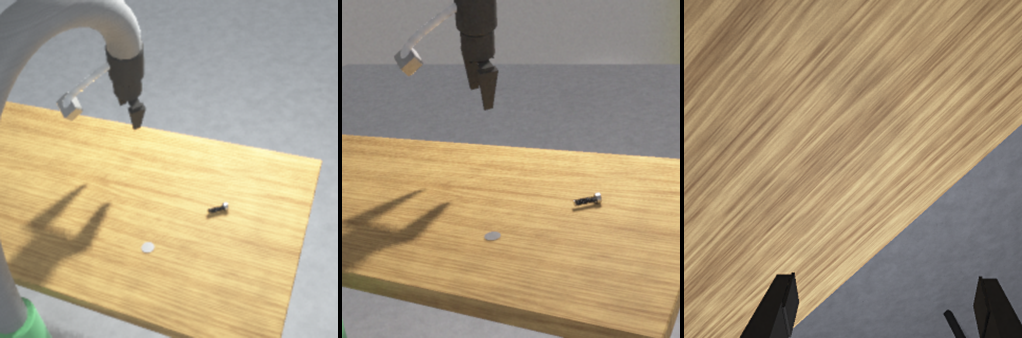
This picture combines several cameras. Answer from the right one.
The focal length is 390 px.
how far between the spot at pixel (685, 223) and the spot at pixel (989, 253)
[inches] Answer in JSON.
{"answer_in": 69.0}
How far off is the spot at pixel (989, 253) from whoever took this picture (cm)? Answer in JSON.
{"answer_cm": 182.0}
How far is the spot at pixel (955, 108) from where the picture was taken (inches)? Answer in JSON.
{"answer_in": 11.5}
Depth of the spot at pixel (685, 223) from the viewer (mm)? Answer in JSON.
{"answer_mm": 287}
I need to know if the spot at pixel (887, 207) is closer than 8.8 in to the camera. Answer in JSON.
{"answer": false}
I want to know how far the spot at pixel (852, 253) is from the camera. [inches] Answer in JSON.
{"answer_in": 13.7}
